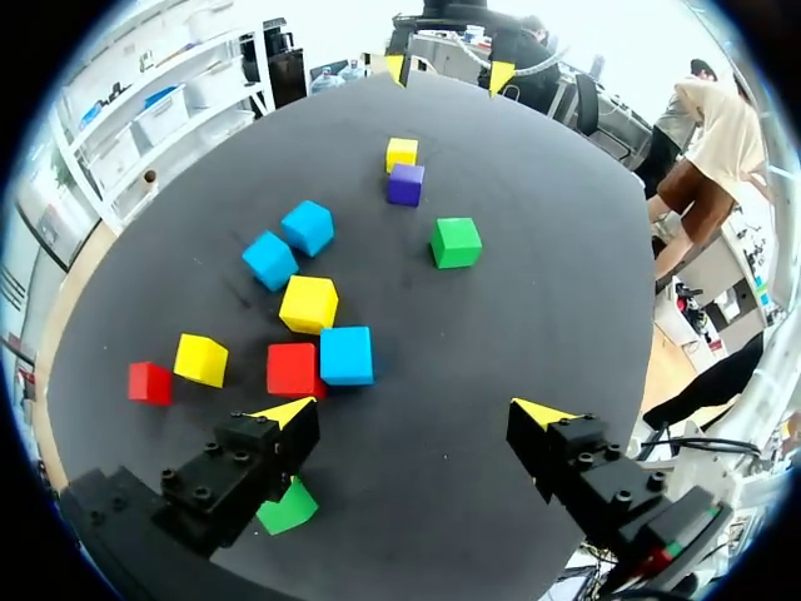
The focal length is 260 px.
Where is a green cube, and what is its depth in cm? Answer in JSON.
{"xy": [454, 241], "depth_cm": 19.2}
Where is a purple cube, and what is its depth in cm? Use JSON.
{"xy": [407, 175], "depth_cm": 22.1}
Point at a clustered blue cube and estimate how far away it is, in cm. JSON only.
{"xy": [270, 259], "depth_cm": 17.2}
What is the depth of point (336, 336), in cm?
15.3
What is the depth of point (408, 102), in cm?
37.5
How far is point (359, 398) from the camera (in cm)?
16.6
